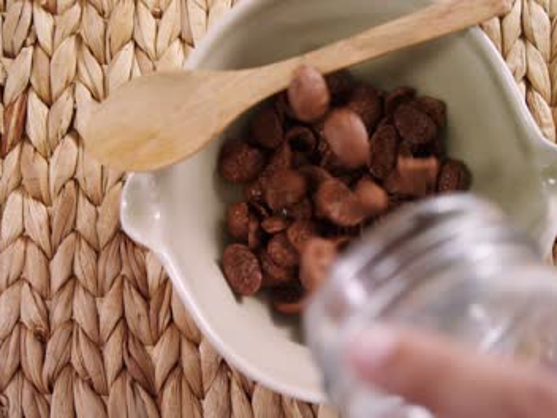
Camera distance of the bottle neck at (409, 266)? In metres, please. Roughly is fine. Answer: It's roughly 0.41 metres from the lens.
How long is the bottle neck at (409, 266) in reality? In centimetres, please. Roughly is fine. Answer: Estimated 7 centimetres.
